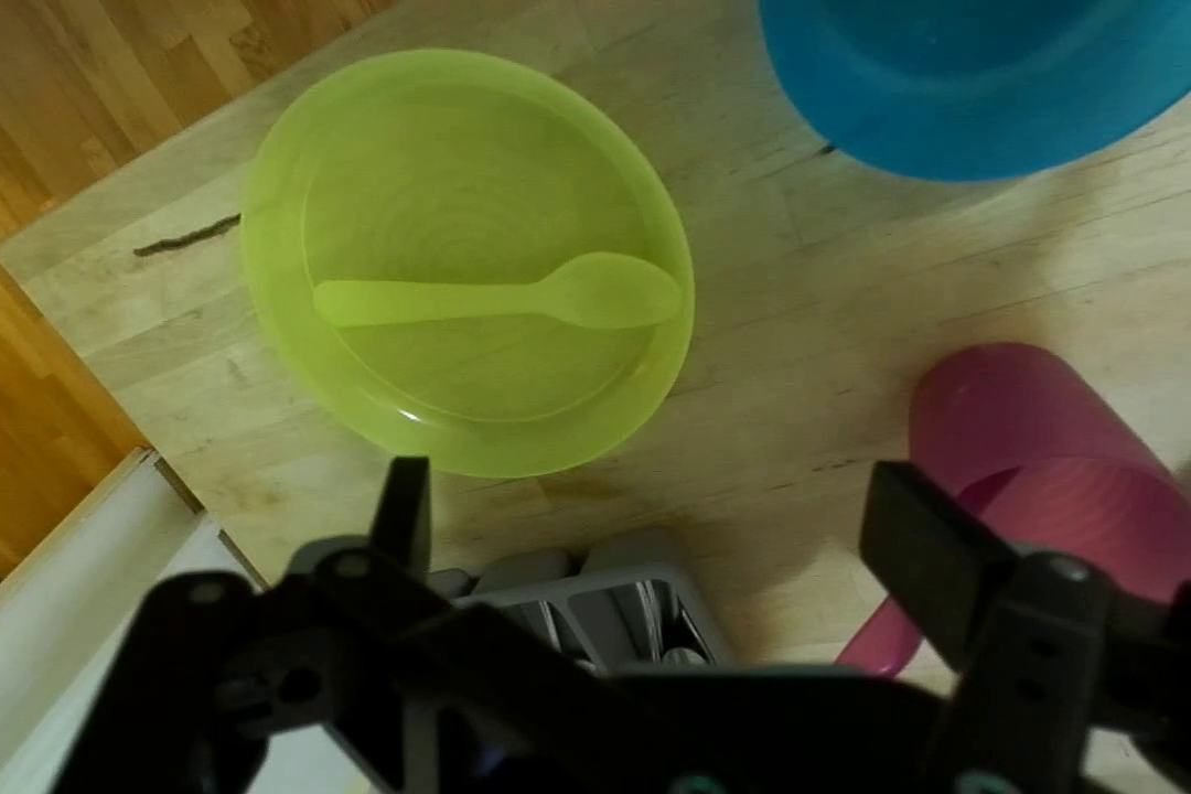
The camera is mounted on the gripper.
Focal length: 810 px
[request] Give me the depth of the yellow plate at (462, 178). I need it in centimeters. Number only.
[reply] 31.3
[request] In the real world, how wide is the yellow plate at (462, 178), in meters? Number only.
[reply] 0.183
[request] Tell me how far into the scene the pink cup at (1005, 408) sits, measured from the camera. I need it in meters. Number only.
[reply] 0.257
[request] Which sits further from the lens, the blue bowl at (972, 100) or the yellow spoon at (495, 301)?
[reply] yellow spoon
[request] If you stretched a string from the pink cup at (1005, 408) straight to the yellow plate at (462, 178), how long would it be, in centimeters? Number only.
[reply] 20.3
